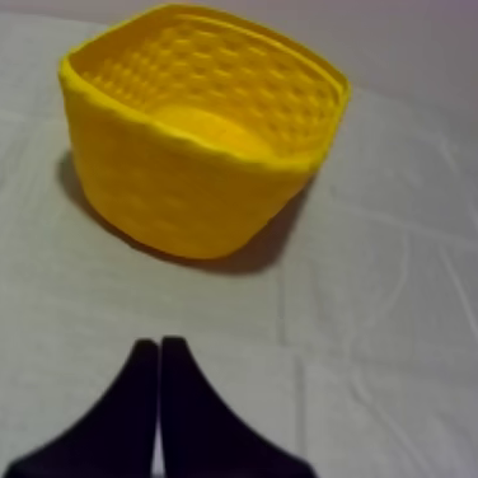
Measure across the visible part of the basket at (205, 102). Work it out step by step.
True size ≈ 16.2 cm
Edges: (59, 78), (310, 178)
Apparent size = √((310 − 59)² + (178 − 78)²) = 270 px
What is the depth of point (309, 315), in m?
0.334
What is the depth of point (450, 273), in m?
0.398
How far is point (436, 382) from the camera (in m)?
0.315
